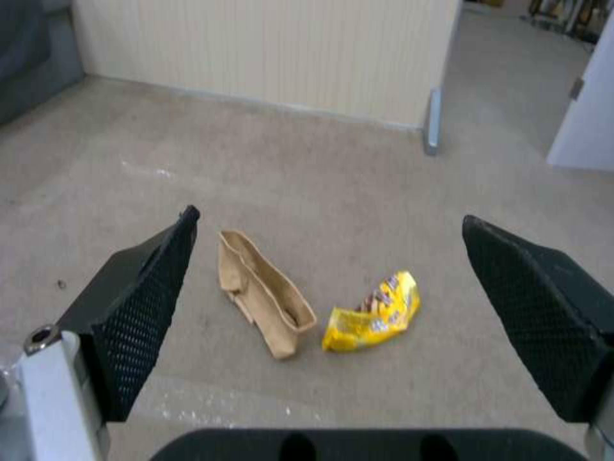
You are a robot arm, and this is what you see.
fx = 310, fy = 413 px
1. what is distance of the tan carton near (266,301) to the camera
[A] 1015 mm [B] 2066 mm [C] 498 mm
C
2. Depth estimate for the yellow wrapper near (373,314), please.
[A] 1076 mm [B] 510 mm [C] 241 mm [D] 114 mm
B
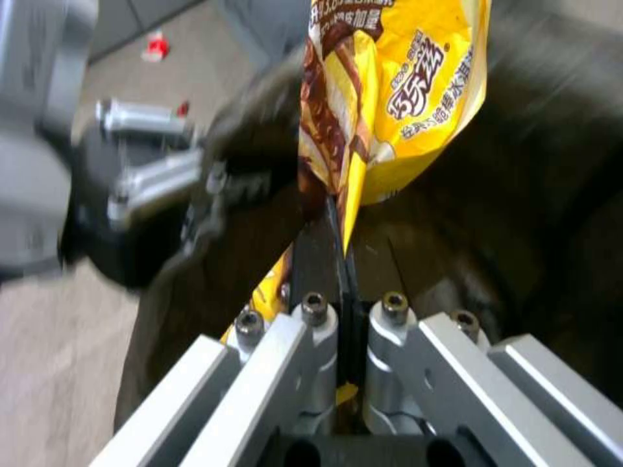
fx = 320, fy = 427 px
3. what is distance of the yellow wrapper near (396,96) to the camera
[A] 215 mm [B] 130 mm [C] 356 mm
B
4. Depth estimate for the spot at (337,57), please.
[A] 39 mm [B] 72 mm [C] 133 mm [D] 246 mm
C
